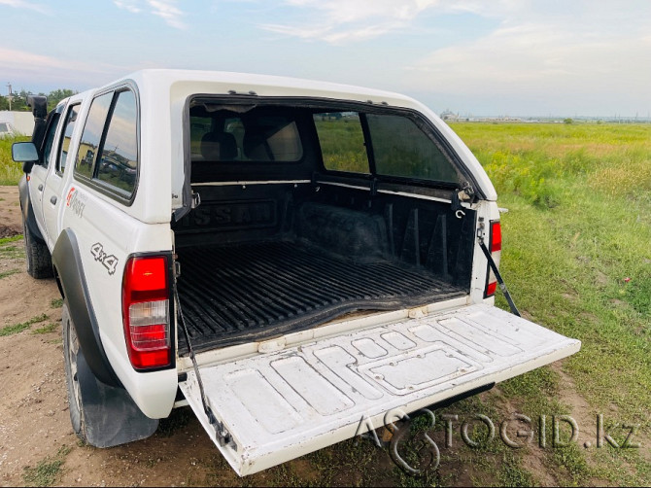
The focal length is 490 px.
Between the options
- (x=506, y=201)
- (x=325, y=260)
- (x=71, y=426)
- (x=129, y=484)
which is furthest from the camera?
(x=506, y=201)

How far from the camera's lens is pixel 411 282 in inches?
134

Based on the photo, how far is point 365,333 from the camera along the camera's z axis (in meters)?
2.68

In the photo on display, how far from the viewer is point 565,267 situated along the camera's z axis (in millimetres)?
6125

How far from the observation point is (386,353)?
97.1 inches

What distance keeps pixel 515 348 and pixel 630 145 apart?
23.6 metres

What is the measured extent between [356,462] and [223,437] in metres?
1.18

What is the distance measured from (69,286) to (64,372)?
1.31 metres

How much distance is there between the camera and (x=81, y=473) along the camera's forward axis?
2.54m

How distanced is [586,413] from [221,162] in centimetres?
358

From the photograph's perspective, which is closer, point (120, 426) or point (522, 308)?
point (120, 426)

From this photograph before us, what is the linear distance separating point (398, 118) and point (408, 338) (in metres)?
1.71

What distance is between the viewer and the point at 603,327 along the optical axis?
4551 millimetres

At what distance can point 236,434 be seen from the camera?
5.78 feet

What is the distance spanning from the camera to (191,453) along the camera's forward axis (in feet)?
8.92

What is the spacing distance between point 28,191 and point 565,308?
556cm

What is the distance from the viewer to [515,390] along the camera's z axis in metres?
3.50

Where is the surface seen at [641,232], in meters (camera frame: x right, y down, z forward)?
(4.82, -0.17, 7.47)

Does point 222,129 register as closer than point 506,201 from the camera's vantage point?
Yes

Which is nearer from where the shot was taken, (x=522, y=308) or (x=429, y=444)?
(x=429, y=444)

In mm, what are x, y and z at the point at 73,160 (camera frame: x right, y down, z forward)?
(-1663, -548, 3236)

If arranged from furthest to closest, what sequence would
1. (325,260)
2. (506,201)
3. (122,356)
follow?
1. (506,201)
2. (325,260)
3. (122,356)

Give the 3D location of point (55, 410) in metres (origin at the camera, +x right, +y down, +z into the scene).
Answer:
(-1.71, 1.05, 3.11)
